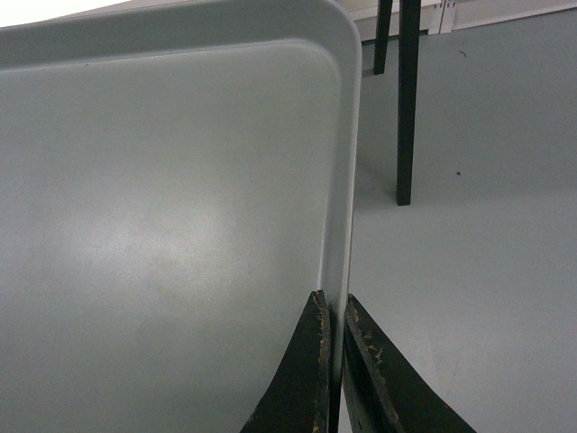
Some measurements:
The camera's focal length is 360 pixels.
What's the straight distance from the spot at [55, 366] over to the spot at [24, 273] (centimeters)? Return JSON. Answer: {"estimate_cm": 3.7}
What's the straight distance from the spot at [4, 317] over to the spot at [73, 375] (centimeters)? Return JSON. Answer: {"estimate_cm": 3.7}
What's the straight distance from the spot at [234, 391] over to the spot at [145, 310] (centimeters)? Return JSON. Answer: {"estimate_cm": 3.8}
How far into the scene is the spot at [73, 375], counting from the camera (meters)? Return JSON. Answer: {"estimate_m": 0.109}
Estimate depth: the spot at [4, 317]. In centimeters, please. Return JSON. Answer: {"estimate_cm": 12.2}
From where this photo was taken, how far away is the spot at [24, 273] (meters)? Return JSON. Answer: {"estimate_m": 0.126}
